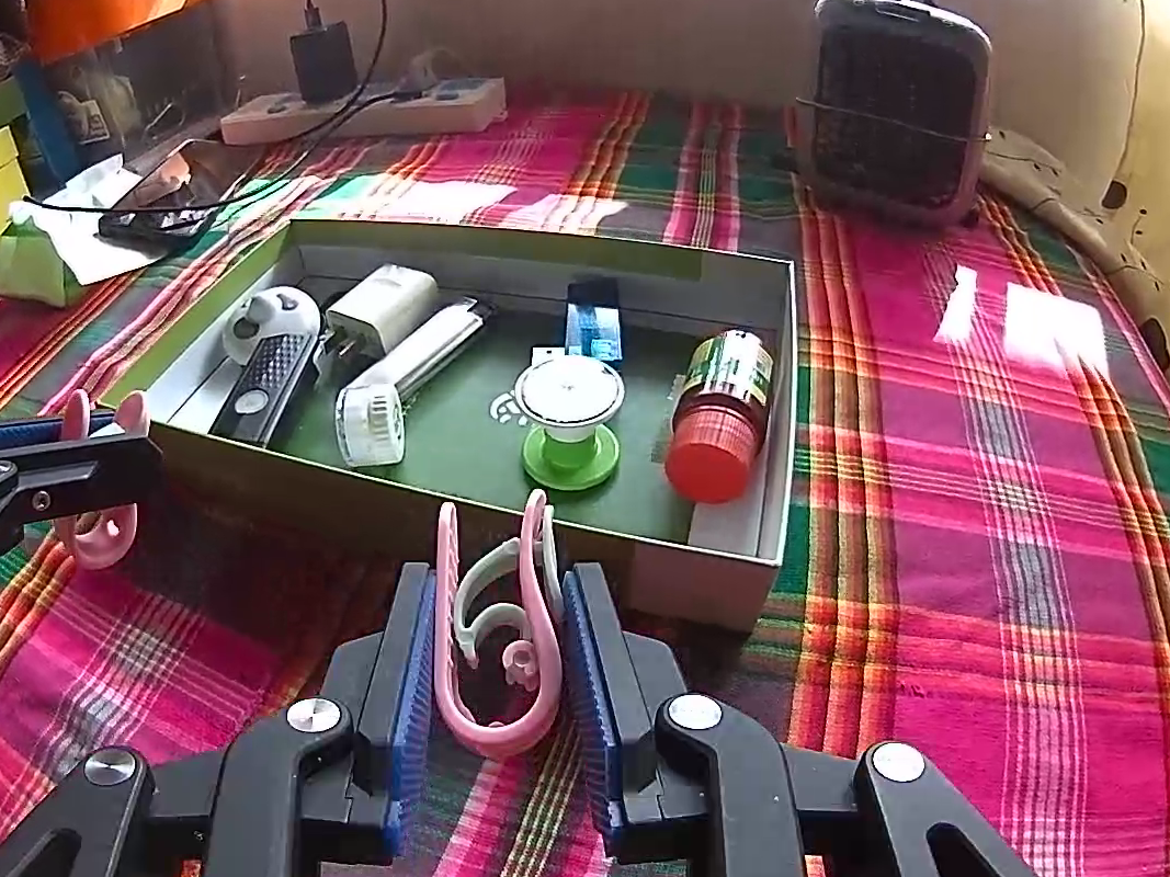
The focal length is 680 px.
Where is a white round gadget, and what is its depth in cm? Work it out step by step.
Location: (366, 416)
Endpoints: (334, 428), (402, 423)
Size in pixels = √((402 - 334)² + (428 - 423)²) = 68 px
Actual size ≈ 2.3 cm
Depth = focal length · actual size / size in pixels = 680 · 2.3 / 68 = 23.0 cm
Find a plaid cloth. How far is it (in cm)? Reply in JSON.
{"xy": [1012, 583], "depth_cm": 17.0}
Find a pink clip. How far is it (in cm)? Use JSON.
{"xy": [99, 539], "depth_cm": 16.5}
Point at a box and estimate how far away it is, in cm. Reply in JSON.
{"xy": [677, 559], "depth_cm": 16.4}
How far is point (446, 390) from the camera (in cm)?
26.6
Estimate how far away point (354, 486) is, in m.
0.191
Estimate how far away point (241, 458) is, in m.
0.206
